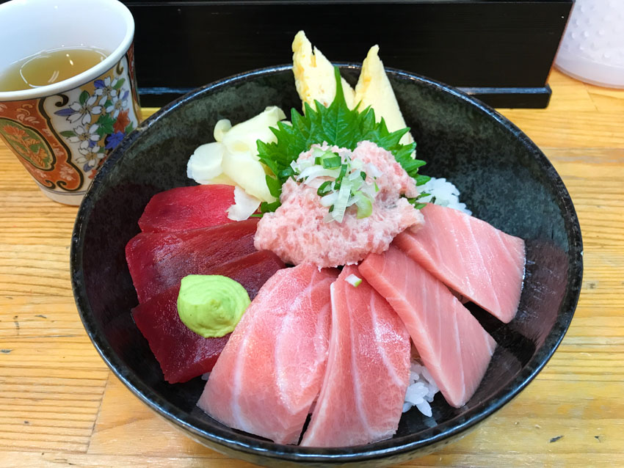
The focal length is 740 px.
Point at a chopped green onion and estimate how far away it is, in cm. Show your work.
Location: (341, 201)
Edge pixels: (336, 220), (347, 180)
Size in pixels = √((347 − 336)² + (220 − 180)²) = 41 px
Real size ≈ 1.5 cm
Depth = focal length × real size / size in pixels = 740 × 1.5 / 41 = 27.1 cm
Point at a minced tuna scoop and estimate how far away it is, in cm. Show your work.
Location: (349, 234)
Edge pixels: (255, 247), (417, 190)
Size in pixels = √((417 − 255)² + (247 − 190)²) = 172 px
Real size ≈ 6.5 cm
Depth = focal length × real size / size in pixels = 740 × 6.5 / 172 = 28.0 cm
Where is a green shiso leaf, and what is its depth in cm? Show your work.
Location: (330, 133)
Edge pixels: (258, 147), (408, 130)
Size in pixels = √((408 − 258)² + (147 − 130)²) = 151 px
Real size ≈ 6.3 cm
Depth = focal length × real size / size in pixels = 740 × 6.3 / 151 = 30.9 cm
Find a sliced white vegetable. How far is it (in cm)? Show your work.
Location: (253, 131)
Edge pixels: (227, 148), (283, 112)
Size in pixels = √((283 − 227)² + (148 − 112)²) = 67 px
Real size ≈ 2.9 cm
Depth = focal length × real size / size in pixels = 740 × 2.9 / 67 = 32.0 cm
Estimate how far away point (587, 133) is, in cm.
39.0
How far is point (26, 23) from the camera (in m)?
0.338
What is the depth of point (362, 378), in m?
0.249
